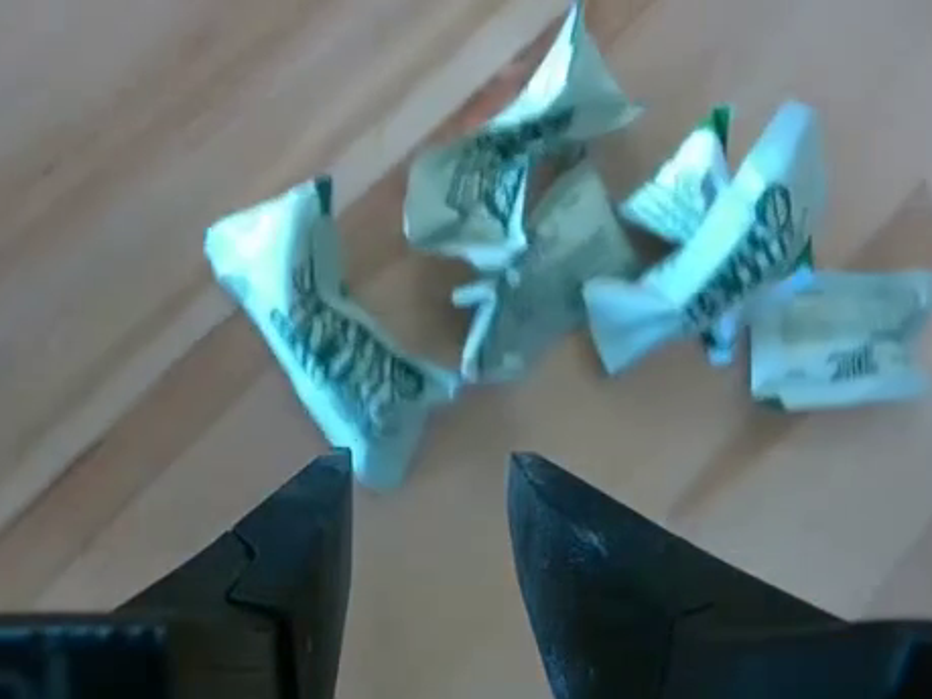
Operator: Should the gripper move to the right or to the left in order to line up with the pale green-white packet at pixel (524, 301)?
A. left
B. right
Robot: B. right
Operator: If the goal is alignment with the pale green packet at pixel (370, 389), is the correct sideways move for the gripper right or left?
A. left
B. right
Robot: A. left
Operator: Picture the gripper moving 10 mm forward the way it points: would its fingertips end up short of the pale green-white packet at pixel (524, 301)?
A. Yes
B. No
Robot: A. Yes
